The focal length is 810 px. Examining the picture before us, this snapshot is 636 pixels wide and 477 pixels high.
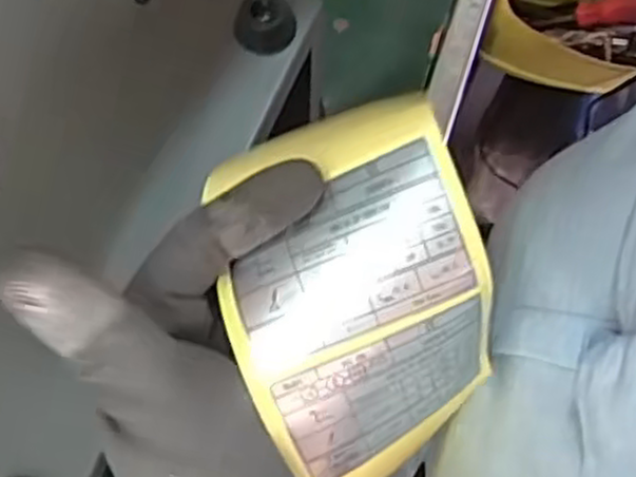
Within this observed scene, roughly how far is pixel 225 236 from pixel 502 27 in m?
0.531

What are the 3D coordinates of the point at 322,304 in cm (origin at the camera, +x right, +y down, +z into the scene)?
(0.1, 2.2, 27.3)

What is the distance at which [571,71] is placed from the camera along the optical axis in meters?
0.747

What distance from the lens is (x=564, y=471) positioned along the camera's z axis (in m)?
0.270

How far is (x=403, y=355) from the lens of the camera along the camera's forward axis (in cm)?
25.8

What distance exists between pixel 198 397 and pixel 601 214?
6.46 inches

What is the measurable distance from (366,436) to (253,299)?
6.3 cm

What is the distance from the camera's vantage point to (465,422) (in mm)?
316

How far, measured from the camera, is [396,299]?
0.249m

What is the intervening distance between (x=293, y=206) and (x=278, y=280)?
24mm

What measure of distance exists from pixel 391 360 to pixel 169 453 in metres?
0.078

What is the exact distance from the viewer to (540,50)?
727 mm

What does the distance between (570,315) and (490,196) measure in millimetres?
791

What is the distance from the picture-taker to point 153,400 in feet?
0.708

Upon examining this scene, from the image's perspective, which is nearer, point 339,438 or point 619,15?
point 339,438

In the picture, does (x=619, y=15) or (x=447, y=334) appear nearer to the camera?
(x=447, y=334)

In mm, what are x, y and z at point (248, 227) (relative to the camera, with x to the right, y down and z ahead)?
(-21, -3, 249)

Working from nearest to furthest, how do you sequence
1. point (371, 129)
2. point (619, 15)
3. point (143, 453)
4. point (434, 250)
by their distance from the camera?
1. point (143, 453)
2. point (434, 250)
3. point (371, 129)
4. point (619, 15)

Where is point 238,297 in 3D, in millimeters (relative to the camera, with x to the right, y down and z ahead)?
(-25, 19, 258)

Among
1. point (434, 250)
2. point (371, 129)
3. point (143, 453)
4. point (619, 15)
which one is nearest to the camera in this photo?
point (143, 453)

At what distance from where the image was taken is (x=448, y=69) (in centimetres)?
54.8

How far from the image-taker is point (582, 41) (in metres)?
0.648
